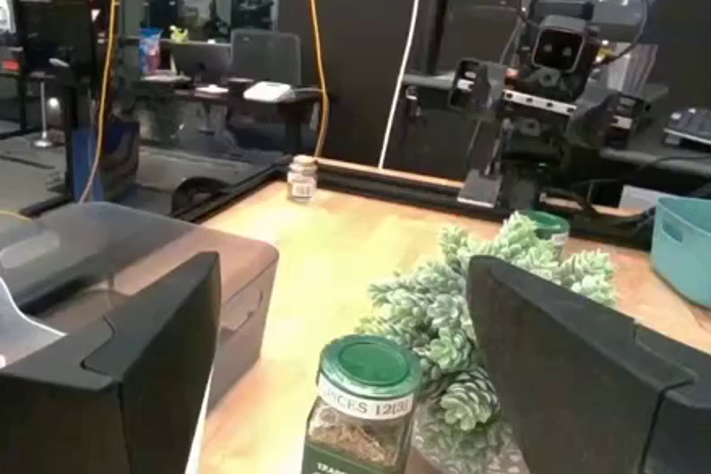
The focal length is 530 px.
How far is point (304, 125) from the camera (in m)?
2.54
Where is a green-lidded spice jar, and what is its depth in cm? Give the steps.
Position in the image: (361, 419)
Edge pixels: (318, 401), (410, 416)
Apparent size = √((410 - 318)² + (416 - 401)²) = 93 px
True size ≈ 4.0 cm
Depth = focal length × true size / apparent size = 530 × 4.0 / 93 = 22.8 cm
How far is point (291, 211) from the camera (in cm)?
70.6
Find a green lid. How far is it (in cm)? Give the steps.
Position in the image: (370, 367)
Edge pixels: (320, 367), (419, 367)
Apparent size = 419 - 320 = 99 px
True size ≈ 4.4 cm
Depth = focal length × true size / apparent size = 530 × 4.4 / 99 = 23.6 cm
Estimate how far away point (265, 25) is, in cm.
360.4
